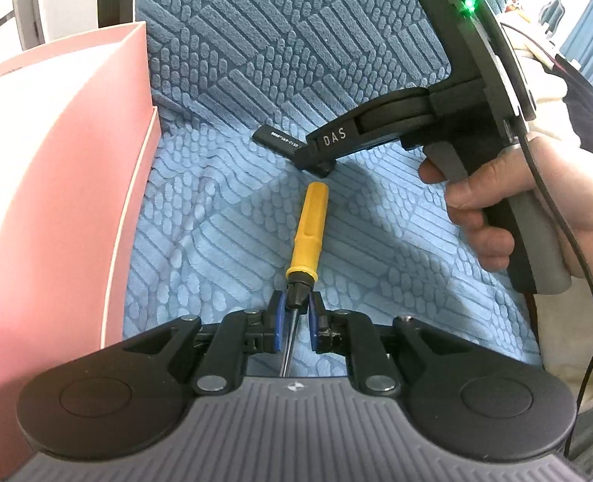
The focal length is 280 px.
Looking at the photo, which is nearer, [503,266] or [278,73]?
[503,266]

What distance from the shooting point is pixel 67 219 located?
0.099 metres

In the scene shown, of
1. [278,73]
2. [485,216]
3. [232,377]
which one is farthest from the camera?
[278,73]

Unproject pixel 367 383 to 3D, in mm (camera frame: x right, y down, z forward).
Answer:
(17, 34, 61)

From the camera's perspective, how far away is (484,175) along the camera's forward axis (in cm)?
11.6

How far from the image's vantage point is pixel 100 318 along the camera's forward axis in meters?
0.128

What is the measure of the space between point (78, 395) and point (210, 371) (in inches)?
1.40

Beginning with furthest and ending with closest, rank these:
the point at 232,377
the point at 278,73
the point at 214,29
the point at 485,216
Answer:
the point at 278,73
the point at 214,29
the point at 485,216
the point at 232,377

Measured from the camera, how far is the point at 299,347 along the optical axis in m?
0.171

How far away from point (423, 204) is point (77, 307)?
0.947ft

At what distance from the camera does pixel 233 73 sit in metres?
0.225

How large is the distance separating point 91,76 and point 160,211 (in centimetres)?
11.6

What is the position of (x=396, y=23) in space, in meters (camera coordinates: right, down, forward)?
(0.097, -0.211, 0.209)

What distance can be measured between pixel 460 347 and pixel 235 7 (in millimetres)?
263

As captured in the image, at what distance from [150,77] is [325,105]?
7.02 inches

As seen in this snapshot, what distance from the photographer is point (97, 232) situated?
13.2 cm

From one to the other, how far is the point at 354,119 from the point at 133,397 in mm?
150

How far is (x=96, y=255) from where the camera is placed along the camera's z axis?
0.130 meters

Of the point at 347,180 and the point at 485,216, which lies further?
the point at 347,180

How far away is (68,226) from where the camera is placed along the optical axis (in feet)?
0.329

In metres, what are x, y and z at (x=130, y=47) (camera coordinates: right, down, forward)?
(-0.114, -0.131, 0.140)

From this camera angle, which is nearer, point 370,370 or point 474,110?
point 370,370

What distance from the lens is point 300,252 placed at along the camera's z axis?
173mm
